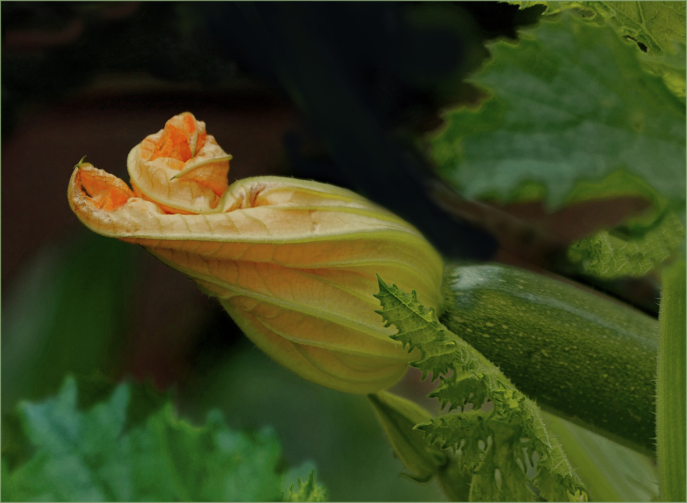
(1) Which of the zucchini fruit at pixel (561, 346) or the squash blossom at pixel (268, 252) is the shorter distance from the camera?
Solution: The squash blossom
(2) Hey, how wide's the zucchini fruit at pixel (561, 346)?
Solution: 1.5 inches
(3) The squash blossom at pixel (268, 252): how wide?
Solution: 1.6 inches
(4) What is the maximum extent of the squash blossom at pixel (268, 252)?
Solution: 4.1 inches
